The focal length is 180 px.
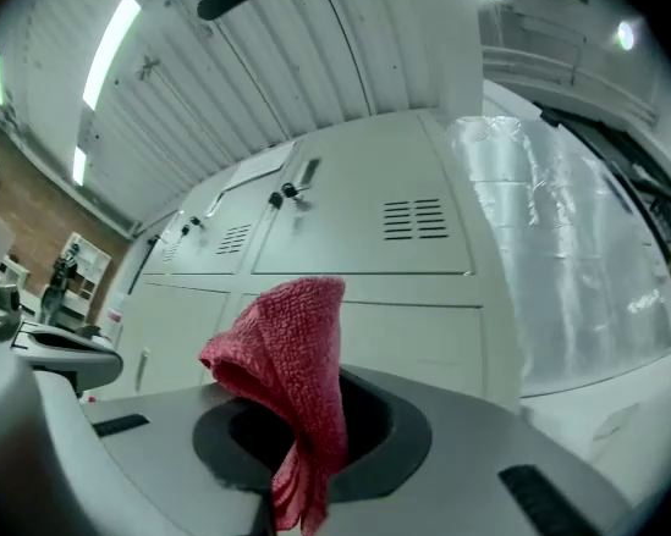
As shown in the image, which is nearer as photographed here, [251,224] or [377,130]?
[251,224]

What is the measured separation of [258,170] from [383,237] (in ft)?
1.327

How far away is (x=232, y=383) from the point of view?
0.185 feet

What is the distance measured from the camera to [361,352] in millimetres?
146

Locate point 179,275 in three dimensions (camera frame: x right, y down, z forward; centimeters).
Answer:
(-33.8, 1.3, 32.0)

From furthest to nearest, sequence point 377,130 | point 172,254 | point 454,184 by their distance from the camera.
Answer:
point 172,254 → point 377,130 → point 454,184

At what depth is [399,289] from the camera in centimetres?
16.3

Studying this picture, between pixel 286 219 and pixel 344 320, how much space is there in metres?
0.185

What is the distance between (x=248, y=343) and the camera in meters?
0.057

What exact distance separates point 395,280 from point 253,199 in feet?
1.080

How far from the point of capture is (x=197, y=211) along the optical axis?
46.8cm

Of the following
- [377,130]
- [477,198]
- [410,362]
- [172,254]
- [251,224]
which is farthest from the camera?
[172,254]

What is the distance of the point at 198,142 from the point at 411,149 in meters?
2.184

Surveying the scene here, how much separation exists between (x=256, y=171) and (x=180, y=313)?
38.3cm

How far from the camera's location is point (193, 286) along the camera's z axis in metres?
0.278

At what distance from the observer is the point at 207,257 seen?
30.8 cm

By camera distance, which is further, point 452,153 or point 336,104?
point 336,104

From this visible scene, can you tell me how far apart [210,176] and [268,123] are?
1.065 meters

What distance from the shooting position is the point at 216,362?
5.9 centimetres

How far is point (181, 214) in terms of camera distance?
0.542 meters

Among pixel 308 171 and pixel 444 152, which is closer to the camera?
pixel 444 152

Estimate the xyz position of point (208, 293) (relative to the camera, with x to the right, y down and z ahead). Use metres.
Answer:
(-0.202, 0.040, 0.253)

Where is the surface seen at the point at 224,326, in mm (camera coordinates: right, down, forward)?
(-144, 76, 208)
